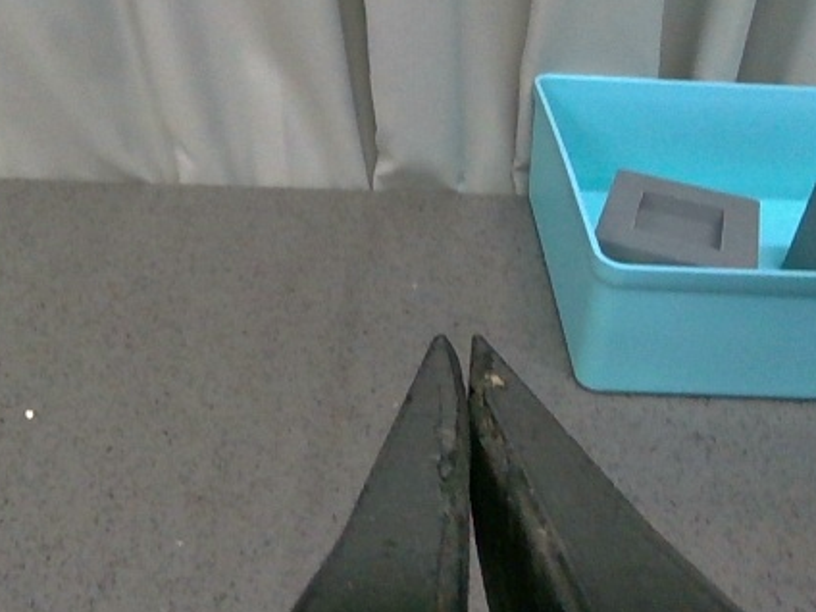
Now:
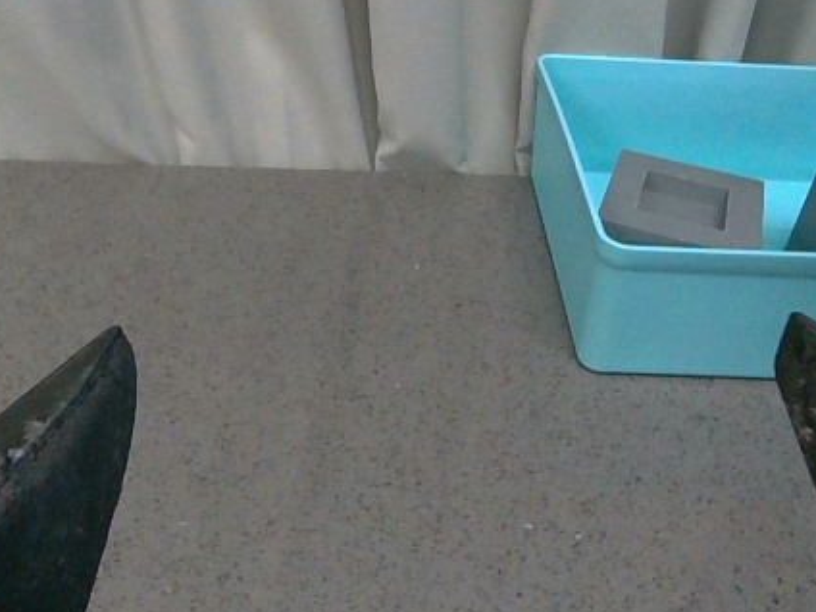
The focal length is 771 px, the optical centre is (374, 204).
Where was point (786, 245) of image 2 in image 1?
[782, 264]
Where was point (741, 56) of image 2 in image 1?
[737, 74]
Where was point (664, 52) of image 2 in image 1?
[661, 71]
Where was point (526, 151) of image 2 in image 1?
[523, 170]
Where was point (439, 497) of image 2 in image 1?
hidden
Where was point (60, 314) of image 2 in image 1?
[58, 332]
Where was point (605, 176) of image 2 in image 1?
[601, 195]
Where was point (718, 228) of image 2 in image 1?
[714, 247]
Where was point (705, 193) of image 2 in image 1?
[701, 212]
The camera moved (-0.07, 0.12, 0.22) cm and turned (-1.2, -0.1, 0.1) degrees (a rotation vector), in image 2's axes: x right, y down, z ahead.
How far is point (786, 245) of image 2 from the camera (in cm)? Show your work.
Match in image 1: (782, 264)
Lens distortion: small
With the camera's turn undone = (782, 264) rotated by (1.2, 0.1, -0.1) degrees = (783, 247)
Shift in x = 783 - 786 = -3 px, too small to triangulate
Depth ≈ 55.1 cm
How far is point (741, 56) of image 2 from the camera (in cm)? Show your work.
Match in image 1: (737, 74)
Lens distortion: small
With the camera's turn undone = (737, 74) rotated by (1.2, 0.1, -0.1) degrees = (740, 57)
Shift in x = 740 - 741 = -1 px, too small to triangulate
Depth ≈ 61.1 cm
